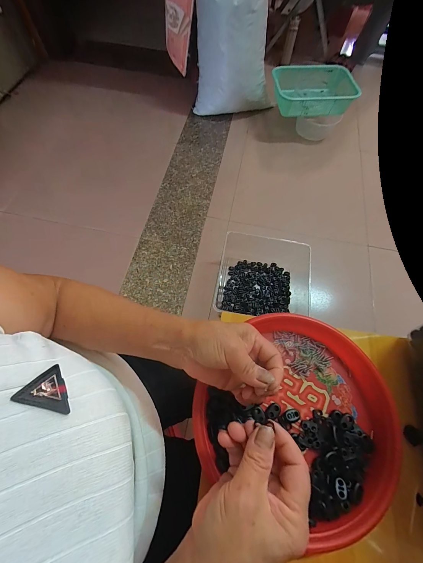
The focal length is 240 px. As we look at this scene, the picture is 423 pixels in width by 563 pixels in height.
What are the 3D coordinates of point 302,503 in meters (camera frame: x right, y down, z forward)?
(0.067, 0.164, 0.177)

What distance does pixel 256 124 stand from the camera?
1.38 meters

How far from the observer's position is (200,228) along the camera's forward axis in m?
1.05

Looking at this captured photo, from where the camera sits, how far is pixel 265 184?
157.5cm

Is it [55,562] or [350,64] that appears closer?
[55,562]

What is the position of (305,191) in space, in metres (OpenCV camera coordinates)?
(0.615, -0.590, 1.573)

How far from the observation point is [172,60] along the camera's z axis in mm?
1433

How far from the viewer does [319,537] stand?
242mm

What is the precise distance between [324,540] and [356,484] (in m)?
0.06

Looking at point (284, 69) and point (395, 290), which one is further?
point (284, 69)

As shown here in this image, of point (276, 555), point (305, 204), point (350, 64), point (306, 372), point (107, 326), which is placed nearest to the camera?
point (276, 555)

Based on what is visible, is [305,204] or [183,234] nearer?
[183,234]

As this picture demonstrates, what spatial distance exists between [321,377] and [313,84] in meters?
1.77

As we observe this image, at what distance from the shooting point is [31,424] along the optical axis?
150 millimetres

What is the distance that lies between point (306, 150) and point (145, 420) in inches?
63.75

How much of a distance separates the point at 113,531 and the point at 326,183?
176.6cm

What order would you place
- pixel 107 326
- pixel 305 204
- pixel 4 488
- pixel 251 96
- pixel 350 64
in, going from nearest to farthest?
pixel 4 488 → pixel 107 326 → pixel 251 96 → pixel 305 204 → pixel 350 64

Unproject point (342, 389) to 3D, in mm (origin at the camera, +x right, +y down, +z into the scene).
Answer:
(174, 145, 319)

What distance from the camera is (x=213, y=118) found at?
1463mm

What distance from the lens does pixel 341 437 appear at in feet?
0.94

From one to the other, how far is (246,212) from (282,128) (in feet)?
1.74

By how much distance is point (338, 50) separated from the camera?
6.359 ft

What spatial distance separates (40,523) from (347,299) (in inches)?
43.71
